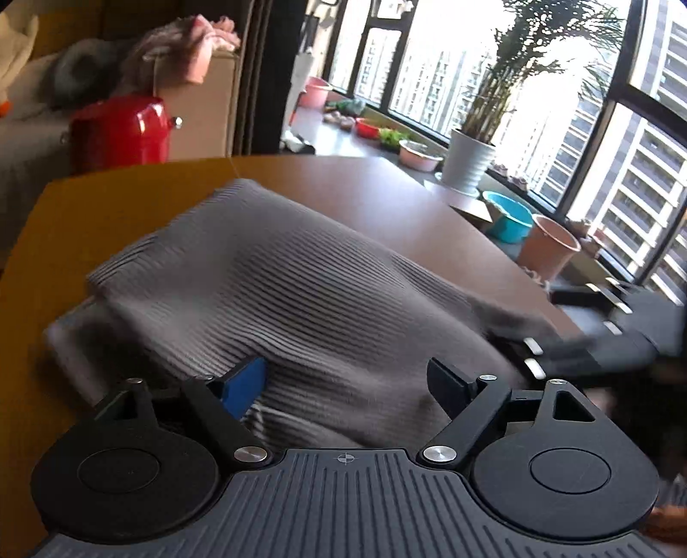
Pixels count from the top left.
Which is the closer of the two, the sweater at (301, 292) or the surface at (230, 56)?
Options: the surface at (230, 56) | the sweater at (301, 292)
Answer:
the sweater at (301, 292)
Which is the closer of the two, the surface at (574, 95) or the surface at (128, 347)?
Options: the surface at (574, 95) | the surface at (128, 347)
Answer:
the surface at (128, 347)
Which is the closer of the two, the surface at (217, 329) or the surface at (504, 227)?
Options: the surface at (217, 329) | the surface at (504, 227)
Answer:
the surface at (217, 329)
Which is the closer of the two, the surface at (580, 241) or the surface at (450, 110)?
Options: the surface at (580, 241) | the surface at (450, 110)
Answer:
the surface at (580, 241)
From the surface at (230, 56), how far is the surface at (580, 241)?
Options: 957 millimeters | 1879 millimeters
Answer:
1879 millimeters
